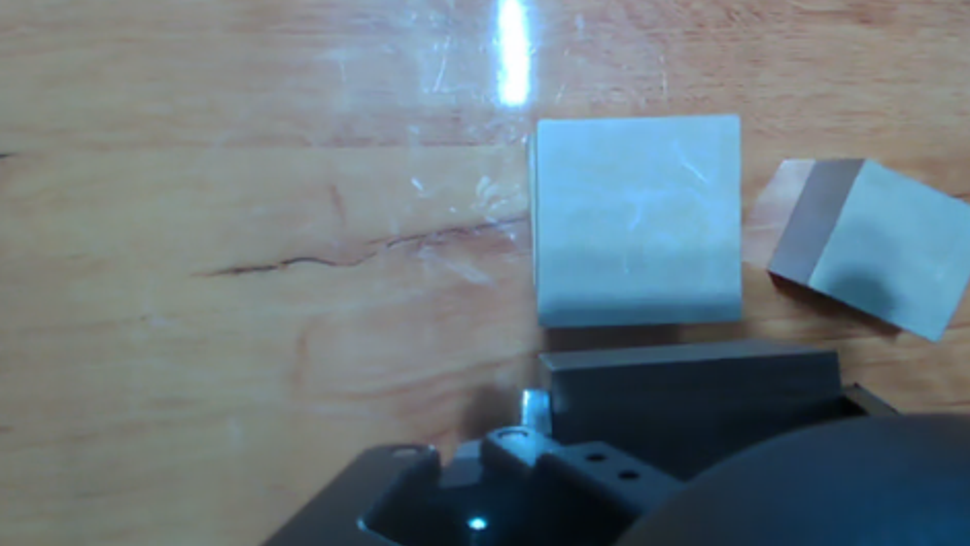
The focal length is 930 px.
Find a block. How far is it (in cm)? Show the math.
Location: (631, 176)
Opposite edges: (533, 224), (741, 218)
Span in pixels = sqrt((741 - 533)^2 + (224 - 218)^2) = 208 px
True span: about 5.8 cm
Distance = focal length * true span / span in pixels = 930 * 5.8 / 208 = 25.9 cm
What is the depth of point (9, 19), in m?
0.433
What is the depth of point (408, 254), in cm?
43.9
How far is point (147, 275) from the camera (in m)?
0.437
